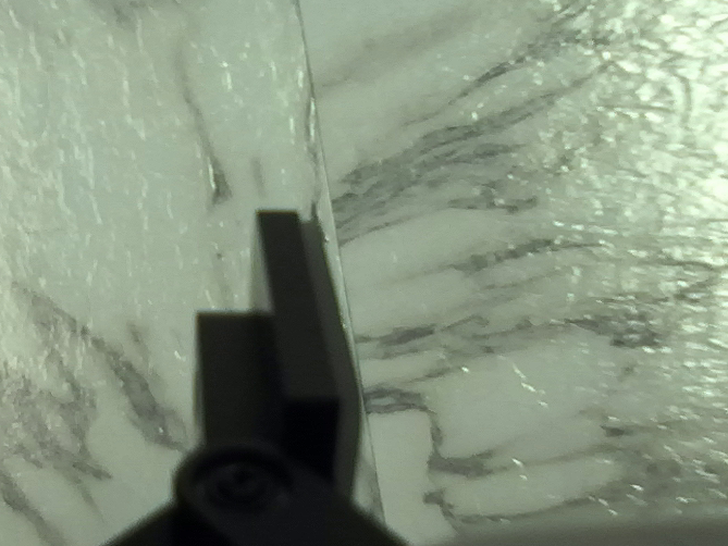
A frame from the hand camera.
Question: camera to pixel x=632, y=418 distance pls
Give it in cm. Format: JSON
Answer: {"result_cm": 37.6}

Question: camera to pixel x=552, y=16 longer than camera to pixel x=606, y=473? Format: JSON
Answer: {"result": false}

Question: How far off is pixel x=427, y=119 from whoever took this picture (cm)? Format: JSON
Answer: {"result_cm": 31.8}

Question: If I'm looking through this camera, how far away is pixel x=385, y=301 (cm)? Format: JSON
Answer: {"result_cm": 34.2}

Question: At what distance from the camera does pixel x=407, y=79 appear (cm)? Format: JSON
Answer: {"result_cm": 31.2}

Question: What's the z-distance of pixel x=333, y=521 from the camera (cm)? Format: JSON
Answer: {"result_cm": 10.3}

